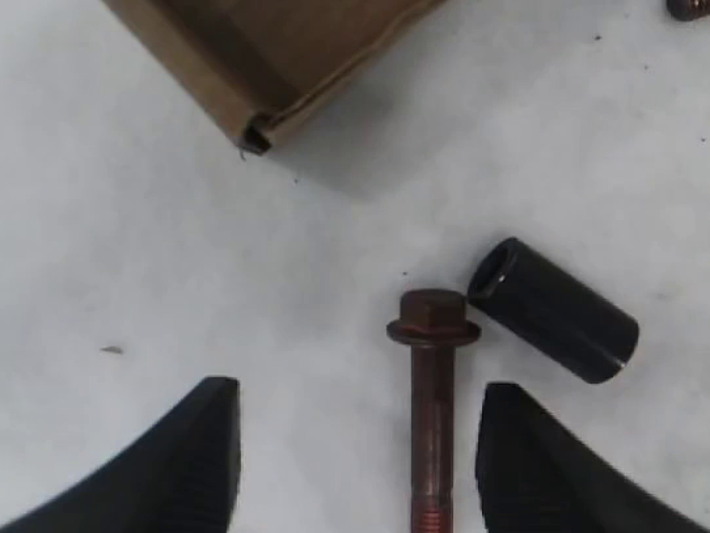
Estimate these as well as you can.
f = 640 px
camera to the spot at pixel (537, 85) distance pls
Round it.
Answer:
15 cm.
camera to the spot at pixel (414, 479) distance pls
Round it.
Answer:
16 cm.
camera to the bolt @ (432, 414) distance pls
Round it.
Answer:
15 cm.
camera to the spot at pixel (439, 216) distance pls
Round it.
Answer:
16 cm.
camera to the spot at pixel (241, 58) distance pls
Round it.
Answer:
15 cm.
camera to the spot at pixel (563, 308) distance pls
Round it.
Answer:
14 cm.
